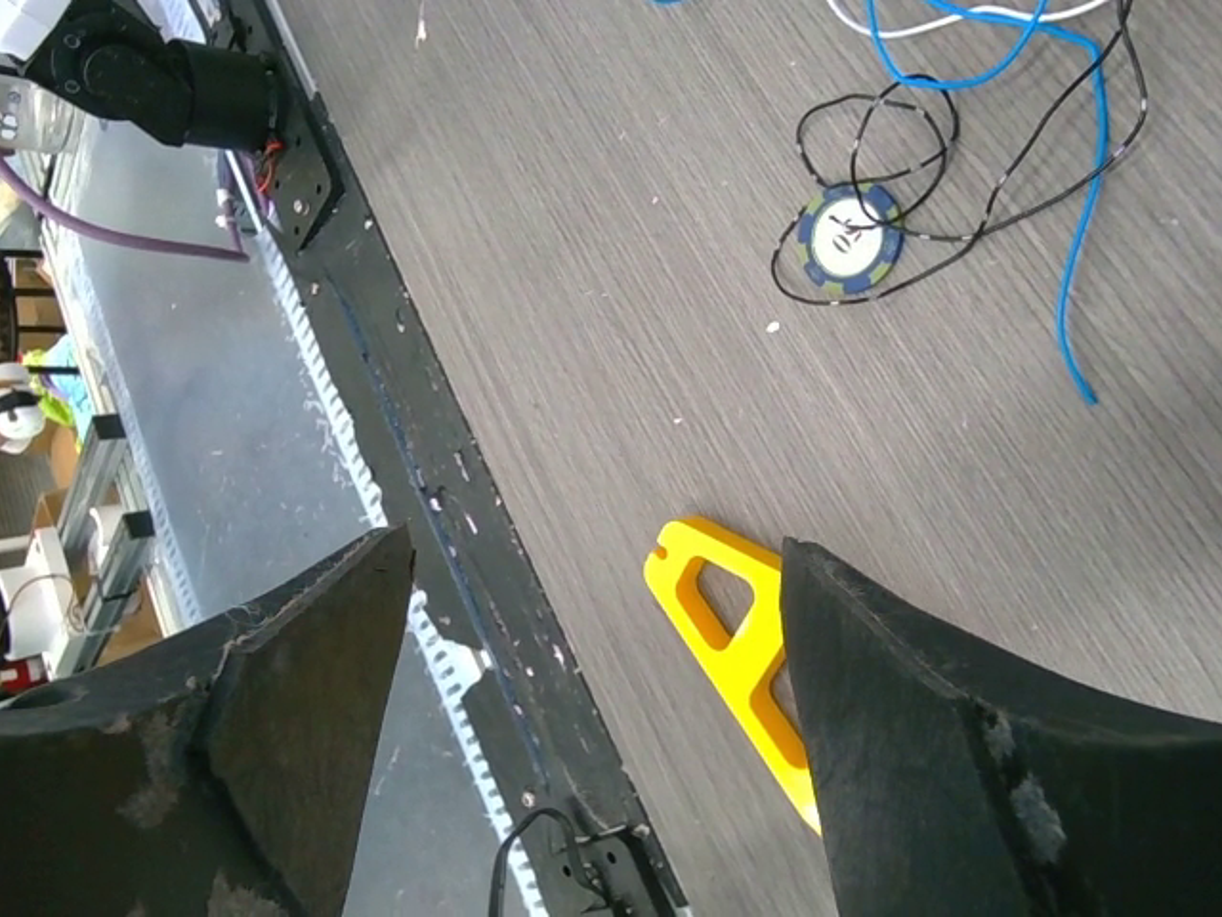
Depth to the poker chip, please. Tell me briefly.
Around 29.5 cm.
Let's figure out how wide the poker chip is. Tell me briefly.
roughly 3.9 cm
